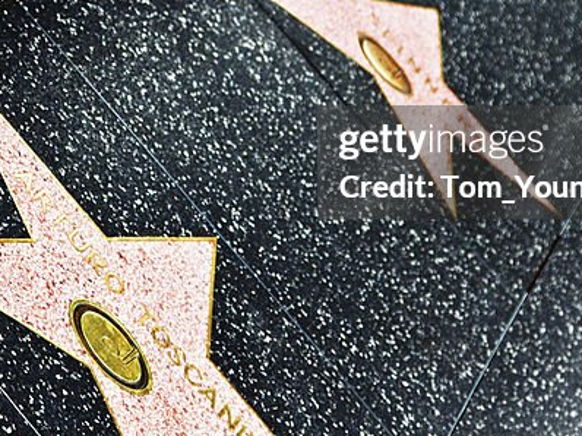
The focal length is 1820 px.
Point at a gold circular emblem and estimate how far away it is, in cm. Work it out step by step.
Location: (110, 347)
Endpoints: (73, 302), (148, 389)
Apparent size = √((148 - 73)² + (389 - 302)²) = 115 px
Actual size ≈ 15.4 cm
Depth = focal length × actual size / apparent size = 1820 × 15.4 / 115 = 243.7 cm
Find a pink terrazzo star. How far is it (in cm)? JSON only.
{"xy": [378, 43], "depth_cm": 304.2}
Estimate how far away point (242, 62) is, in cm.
283.3
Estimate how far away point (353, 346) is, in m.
2.649
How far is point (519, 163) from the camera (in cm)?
308.1
